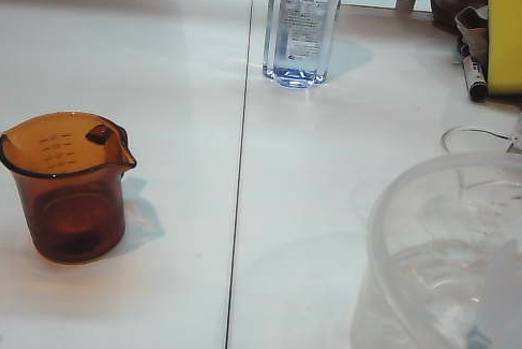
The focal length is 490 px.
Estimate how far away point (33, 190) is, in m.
0.227
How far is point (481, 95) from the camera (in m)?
0.455
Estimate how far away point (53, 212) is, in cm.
23.7
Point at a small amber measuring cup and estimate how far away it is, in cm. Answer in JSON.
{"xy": [68, 159], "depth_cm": 27.3}
